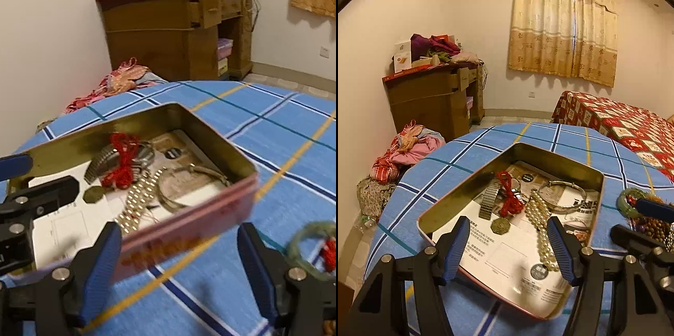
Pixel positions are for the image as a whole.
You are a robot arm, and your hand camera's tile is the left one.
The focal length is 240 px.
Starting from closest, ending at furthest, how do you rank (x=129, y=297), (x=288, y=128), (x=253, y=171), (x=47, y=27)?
(x=129, y=297) < (x=253, y=171) < (x=288, y=128) < (x=47, y=27)

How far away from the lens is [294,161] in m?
0.233

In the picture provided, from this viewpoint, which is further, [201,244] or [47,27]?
[47,27]

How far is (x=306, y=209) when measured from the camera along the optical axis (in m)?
0.186

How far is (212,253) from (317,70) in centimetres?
216.7

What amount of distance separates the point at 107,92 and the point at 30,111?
0.409m

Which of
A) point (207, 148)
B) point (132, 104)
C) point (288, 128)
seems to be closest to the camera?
point (207, 148)

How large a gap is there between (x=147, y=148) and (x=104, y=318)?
178mm

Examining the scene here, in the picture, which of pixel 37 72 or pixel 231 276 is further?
pixel 37 72

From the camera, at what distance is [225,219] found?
0.175m

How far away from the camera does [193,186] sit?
8.92 inches

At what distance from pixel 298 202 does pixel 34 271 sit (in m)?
0.215

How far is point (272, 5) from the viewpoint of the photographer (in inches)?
60.52

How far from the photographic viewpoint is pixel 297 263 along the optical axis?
0.142 meters

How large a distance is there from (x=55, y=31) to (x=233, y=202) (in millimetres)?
1239

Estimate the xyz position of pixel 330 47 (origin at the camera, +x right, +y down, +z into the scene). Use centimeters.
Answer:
(134.6, -99.9, 148.5)

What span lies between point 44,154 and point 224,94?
0.886 feet

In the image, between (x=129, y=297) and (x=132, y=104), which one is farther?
(x=132, y=104)

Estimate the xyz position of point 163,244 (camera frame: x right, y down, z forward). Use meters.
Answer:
(-0.004, 0.051, 0.157)

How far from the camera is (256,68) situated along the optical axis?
1998mm

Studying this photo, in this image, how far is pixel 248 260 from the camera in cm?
9.4

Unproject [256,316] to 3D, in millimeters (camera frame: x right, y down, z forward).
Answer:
(57, 98, 130)

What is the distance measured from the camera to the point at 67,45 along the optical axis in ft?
3.532
